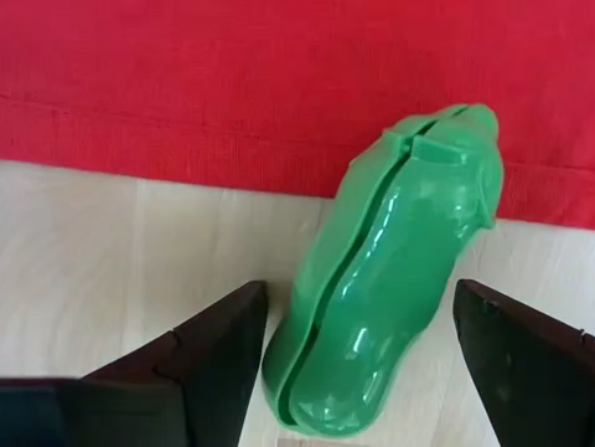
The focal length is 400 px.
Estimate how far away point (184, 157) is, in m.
0.10
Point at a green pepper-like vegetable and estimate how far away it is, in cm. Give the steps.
Position in the image: (389, 268)
Opposite edges: (321, 228), (440, 300)
Size in the image = √((440 - 321)² + (300 - 228)²) = 139 px
Actual size ≈ 2.9 cm
Distance = focal length · actual size / size in the image = 400 · 2.9 / 139 = 8.3 cm
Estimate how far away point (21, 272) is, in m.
0.10
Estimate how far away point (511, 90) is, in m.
0.10
